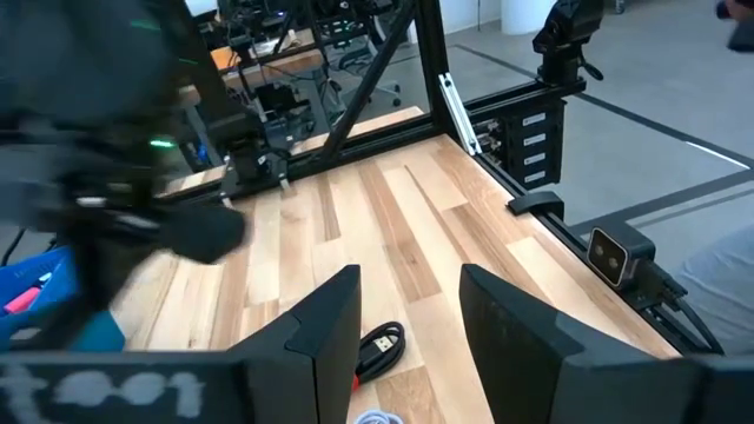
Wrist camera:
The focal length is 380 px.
Q1. How much should the end effector move right or left, up or down, and forward or back to get to the basket at pixel (100, 337)? Answer in cm. Count left and up and forward as positive.
A1. 31.2, -20.7, 24.0

